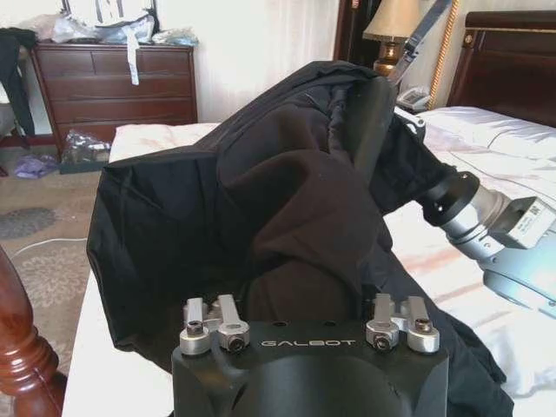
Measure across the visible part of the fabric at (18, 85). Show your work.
True size ≈ 61.6 cm
Edges: (18, 29), (18, 120)
Size in pixels = 120 − 29 = 91 px
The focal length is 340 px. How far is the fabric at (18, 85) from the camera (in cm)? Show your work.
Depth = focal length × true size ÷ size in pixels = 340 × 61.6 ÷ 91 = 230.2 cm
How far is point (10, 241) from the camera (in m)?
1.843
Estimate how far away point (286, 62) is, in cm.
365.6
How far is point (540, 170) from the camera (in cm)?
123.1
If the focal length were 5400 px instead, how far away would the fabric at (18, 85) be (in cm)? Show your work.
Depth = focal length × true size ÷ size in pixels = 5400 × 61.6 ÷ 91 = 3655.4 cm
